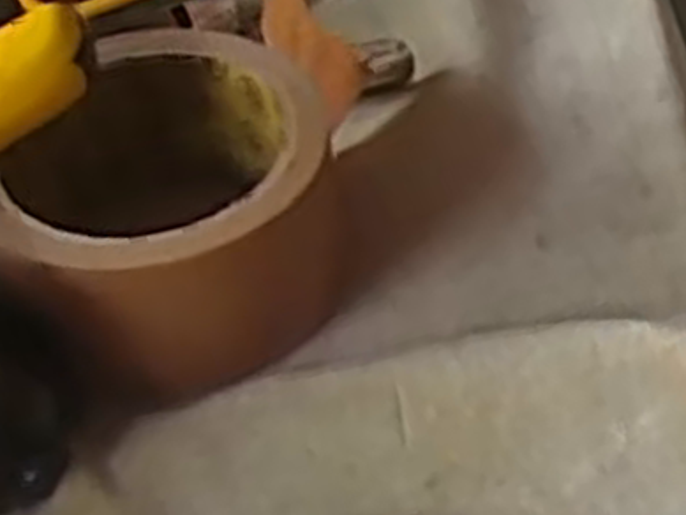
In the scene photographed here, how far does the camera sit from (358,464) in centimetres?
34.0

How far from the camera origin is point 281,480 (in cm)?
33.8

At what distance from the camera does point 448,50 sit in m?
0.453

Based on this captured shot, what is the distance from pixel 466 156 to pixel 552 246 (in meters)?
0.045

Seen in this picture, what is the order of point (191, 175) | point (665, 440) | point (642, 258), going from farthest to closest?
1. point (191, 175)
2. point (642, 258)
3. point (665, 440)

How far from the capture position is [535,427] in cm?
33.6

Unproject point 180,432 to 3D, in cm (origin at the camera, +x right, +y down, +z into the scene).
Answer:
(-4.0, 4.4, 34.5)

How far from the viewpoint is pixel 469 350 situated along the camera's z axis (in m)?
0.347

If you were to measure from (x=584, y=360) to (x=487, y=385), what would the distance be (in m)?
0.025

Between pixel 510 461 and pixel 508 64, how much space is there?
16.1cm

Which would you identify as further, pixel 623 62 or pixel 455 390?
pixel 623 62

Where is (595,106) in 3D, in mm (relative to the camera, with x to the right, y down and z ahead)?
(81, -48, 435)

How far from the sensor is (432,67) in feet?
1.487

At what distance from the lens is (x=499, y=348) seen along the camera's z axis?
13.65 inches

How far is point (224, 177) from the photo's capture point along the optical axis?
427mm

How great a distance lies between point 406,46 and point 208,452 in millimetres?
169

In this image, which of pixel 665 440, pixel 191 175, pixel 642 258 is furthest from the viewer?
pixel 191 175

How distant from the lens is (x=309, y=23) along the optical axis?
1.371 ft

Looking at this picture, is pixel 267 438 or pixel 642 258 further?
pixel 642 258

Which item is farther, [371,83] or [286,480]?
[371,83]

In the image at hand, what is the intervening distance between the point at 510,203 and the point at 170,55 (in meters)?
0.108

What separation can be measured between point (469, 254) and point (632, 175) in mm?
62

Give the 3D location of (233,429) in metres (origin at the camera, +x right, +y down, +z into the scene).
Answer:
(-0.027, 0.043, 0.344)
